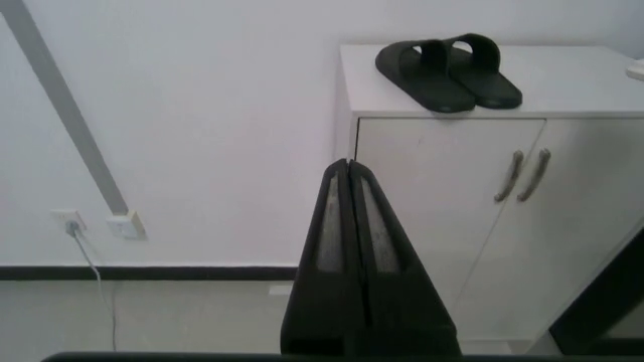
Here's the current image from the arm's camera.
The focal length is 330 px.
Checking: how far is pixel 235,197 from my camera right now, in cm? 72.8 cm
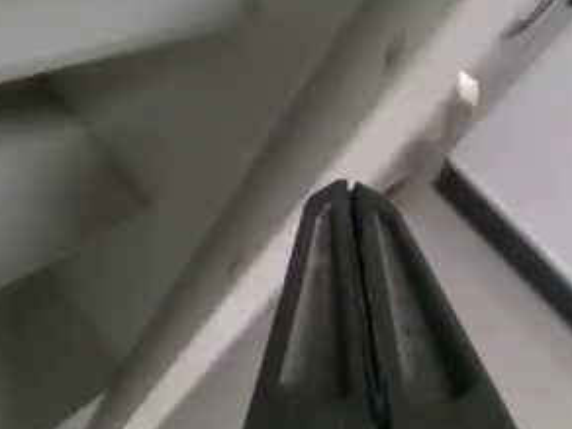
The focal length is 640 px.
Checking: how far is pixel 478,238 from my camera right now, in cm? 117.7 cm
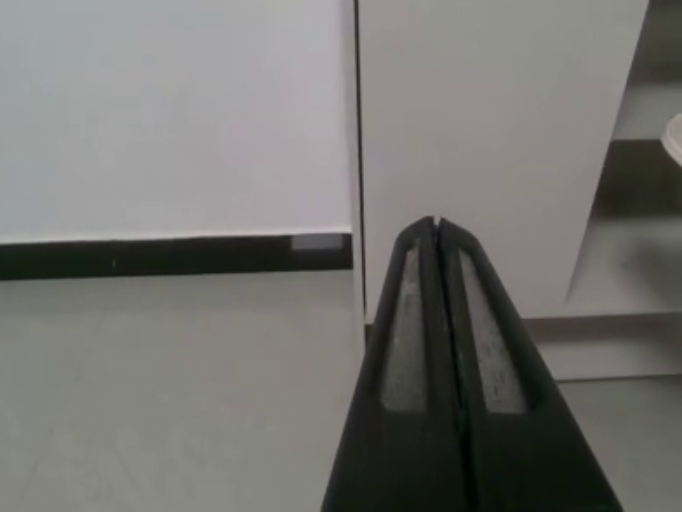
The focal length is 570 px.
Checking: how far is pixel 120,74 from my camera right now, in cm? 64.9 cm
